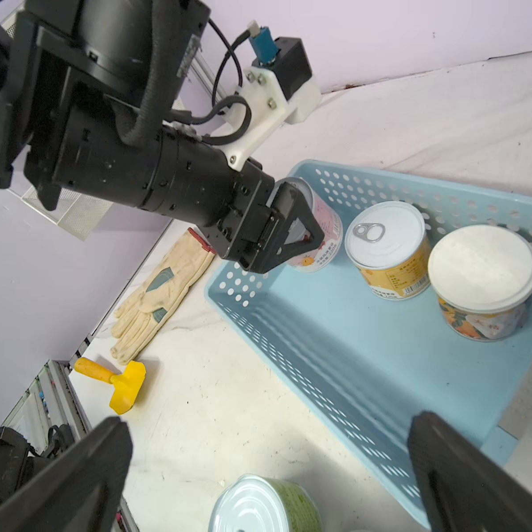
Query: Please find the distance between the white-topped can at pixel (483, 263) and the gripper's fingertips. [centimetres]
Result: 20.4cm
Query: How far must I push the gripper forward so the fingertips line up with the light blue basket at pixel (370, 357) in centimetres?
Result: 16.6cm
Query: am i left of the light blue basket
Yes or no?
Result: yes
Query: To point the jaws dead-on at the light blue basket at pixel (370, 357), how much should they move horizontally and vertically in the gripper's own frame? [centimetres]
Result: right: 10.3cm, down: 12.8cm
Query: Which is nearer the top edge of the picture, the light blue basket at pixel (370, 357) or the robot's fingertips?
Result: the light blue basket at pixel (370, 357)
